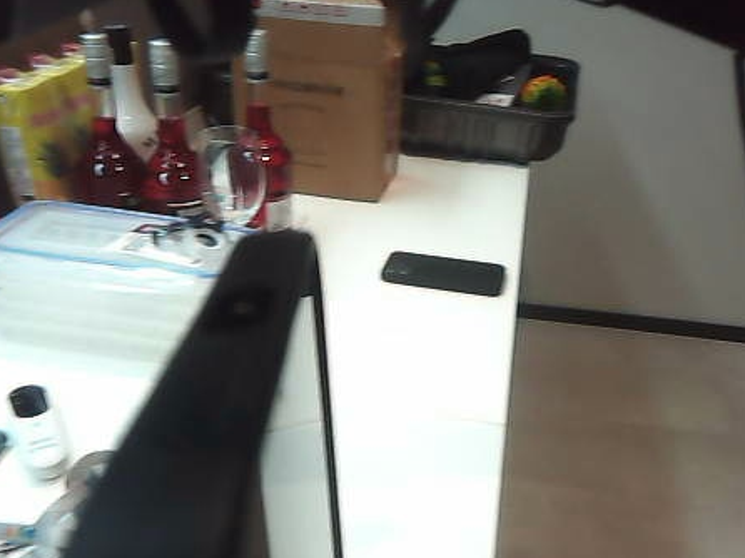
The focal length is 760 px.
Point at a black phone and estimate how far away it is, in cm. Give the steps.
Location: (408, 268)
Endpoints: (384, 265), (503, 281)
Size in the image = √((503 − 384)² + (281 − 265)²) = 120 px
Physical size ≈ 16.4 cm
Depth = focal length × physical size / size in the image = 760 × 16.4 / 120 = 103.9 cm
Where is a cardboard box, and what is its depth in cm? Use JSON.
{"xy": [333, 96], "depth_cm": 116.4}
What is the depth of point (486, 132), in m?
1.40
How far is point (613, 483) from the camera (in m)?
1.84
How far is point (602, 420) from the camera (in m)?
2.06
